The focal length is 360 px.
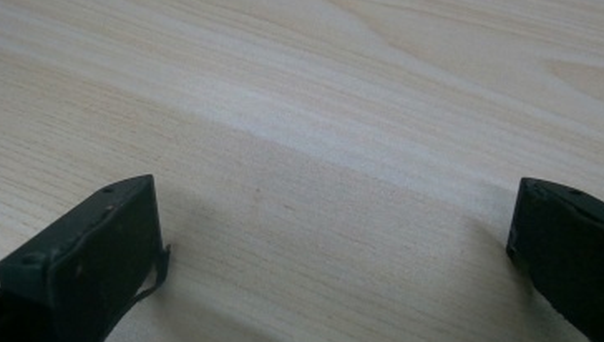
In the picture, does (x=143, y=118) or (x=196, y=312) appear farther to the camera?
(x=143, y=118)

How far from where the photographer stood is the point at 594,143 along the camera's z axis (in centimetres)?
11.7

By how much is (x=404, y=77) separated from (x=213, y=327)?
0.102m

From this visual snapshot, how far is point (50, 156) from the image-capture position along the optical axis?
11.6 centimetres

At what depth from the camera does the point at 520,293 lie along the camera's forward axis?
9.8 cm

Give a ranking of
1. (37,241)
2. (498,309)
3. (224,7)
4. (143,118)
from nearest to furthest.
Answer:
(37,241)
(498,309)
(143,118)
(224,7)

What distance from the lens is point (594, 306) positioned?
0.221 ft

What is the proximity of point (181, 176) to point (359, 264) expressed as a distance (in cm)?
6.0

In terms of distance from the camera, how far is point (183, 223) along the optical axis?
10.7 cm

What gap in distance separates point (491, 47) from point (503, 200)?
0.203ft

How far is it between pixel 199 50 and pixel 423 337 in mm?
120

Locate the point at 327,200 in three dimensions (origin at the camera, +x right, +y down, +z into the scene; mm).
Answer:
(8, 9, 110)

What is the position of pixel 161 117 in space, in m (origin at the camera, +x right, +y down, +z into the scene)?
(-0.048, -0.018, 0.122)

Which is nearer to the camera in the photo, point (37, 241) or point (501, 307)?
point (37, 241)

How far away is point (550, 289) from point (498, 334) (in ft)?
0.079

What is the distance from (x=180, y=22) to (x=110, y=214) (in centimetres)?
10.2

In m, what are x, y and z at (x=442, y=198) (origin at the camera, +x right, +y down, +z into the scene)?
(0.043, 0.008, 0.110)

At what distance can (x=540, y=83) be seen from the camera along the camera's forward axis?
127 mm

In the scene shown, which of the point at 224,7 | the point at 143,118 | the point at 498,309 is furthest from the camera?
the point at 224,7

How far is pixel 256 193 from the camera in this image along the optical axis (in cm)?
11.1

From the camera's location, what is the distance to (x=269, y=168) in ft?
0.374

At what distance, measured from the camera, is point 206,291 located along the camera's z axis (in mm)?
99
